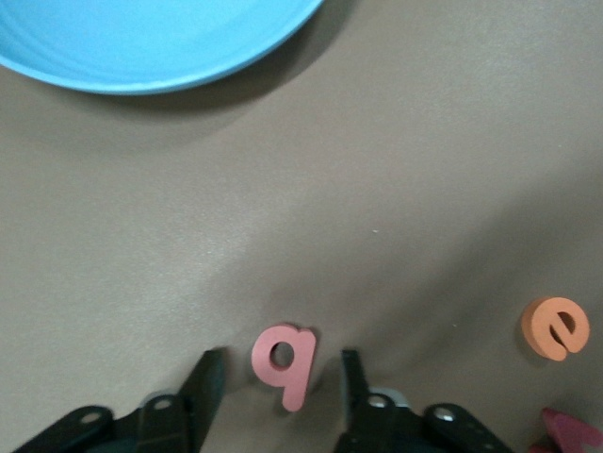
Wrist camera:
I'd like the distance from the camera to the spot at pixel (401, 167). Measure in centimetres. 17 centimetres.
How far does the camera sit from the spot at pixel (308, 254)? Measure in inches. 7 inches.
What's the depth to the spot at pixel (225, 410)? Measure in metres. 0.16 metres.
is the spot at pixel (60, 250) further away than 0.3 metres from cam No.
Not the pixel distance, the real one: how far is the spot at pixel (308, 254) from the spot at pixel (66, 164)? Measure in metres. 0.12 metres.
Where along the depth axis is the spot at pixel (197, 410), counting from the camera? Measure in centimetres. 12 centimetres.
